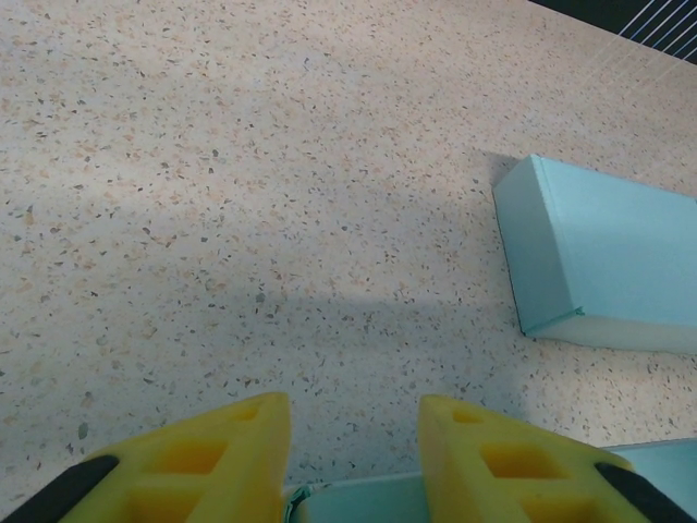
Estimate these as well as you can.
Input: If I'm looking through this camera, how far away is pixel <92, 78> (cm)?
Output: I'd estimate 21.8 centimeters.
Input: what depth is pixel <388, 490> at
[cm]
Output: Approximately 8.9 centimeters.
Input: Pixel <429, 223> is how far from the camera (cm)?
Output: The camera is 25.8 centimeters from pixel <429, 223>.
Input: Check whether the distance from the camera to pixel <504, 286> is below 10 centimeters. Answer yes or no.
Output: no
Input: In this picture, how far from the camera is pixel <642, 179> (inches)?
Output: Roughly 14.4 inches.
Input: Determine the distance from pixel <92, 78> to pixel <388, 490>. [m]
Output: 0.239 meters
